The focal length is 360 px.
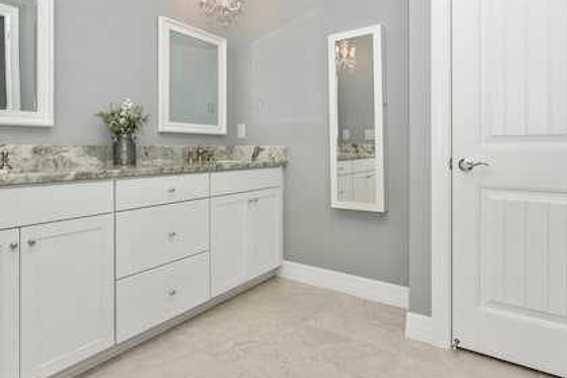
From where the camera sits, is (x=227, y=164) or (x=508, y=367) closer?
(x=508, y=367)

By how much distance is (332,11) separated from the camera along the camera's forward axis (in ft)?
8.27

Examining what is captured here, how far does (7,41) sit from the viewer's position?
67.3 inches

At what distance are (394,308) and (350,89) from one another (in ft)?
4.85

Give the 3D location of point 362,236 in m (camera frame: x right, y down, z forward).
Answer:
(0.55, 0.32, 2.59)

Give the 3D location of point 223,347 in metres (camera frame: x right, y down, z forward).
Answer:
(-0.32, 0.81, 1.94)

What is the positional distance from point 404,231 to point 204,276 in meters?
1.30

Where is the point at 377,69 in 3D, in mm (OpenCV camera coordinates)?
(616, -799, 2334)

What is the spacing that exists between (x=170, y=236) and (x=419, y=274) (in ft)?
4.53

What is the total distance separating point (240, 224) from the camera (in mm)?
2488

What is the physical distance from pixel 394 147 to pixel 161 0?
1.94 meters

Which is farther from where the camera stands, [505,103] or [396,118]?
[396,118]

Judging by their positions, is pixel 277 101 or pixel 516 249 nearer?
pixel 516 249

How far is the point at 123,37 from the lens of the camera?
2.21 m

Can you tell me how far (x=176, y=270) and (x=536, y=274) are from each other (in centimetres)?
178

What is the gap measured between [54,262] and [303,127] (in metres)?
1.85

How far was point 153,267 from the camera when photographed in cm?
190

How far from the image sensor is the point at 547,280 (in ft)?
5.68

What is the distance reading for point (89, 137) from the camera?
82.5 inches

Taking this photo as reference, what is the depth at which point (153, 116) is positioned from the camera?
2459 millimetres

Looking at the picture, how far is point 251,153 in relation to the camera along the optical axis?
9.89 feet

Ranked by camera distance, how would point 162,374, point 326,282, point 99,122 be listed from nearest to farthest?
point 162,374, point 99,122, point 326,282

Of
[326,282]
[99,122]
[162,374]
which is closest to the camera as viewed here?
[162,374]
